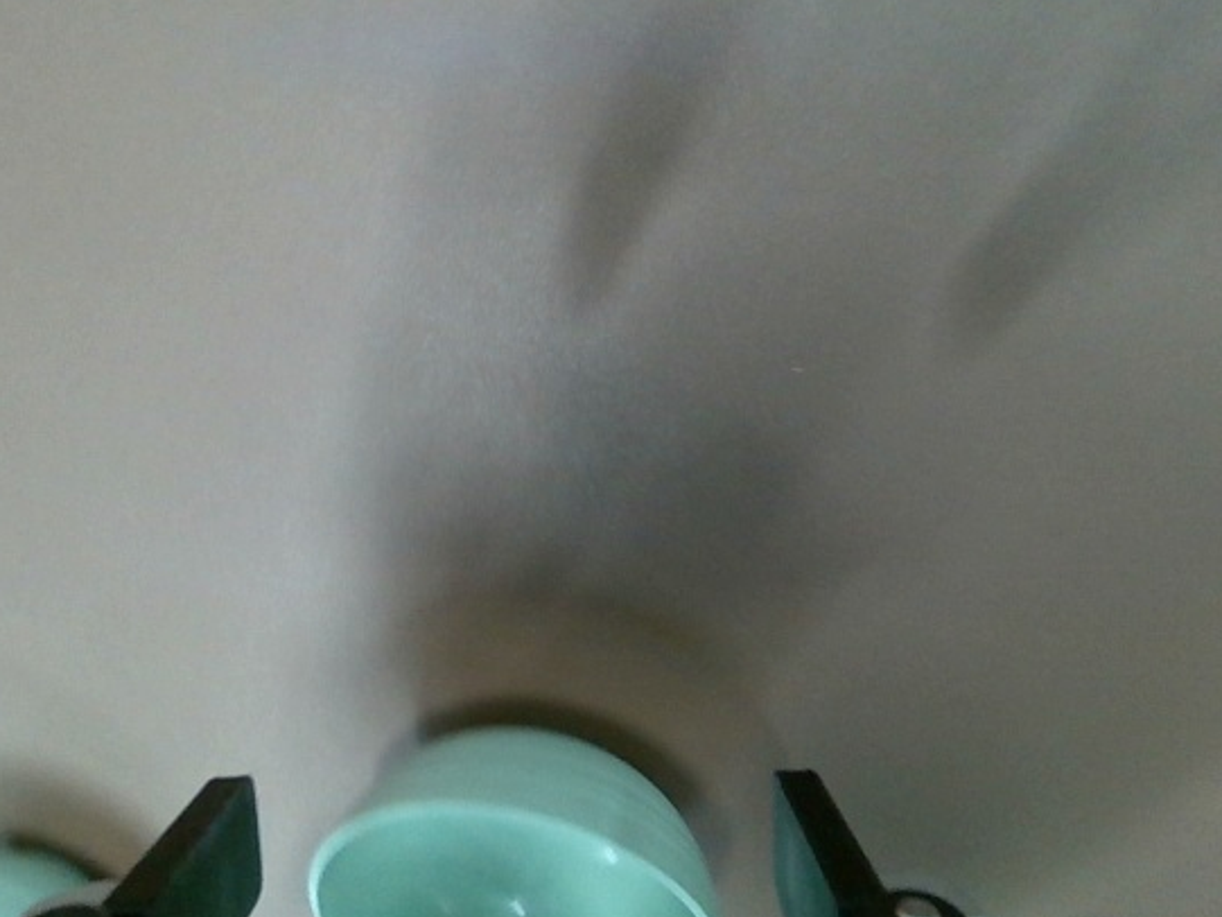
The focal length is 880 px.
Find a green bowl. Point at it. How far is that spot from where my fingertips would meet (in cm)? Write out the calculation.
Where the fingertips would meet: at (519, 784), depth ≈ 16.4 cm
Green bowl: at (513, 870), depth ≈ 30.4 cm
Ahead = object depth − fingertip depth = 30.4 − 16.4 = 14.0 cm
Right of the fingertips ≈ -1.1 cm
Down from the fingertips ≈ 8.2 cm
Distance = √(ahead² + right² + down²) = √(14.0² + (-1.1)² + 8.2²) = 16.3 cm
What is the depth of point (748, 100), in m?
0.184
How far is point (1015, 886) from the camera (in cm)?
29.5
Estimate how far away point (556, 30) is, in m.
0.184
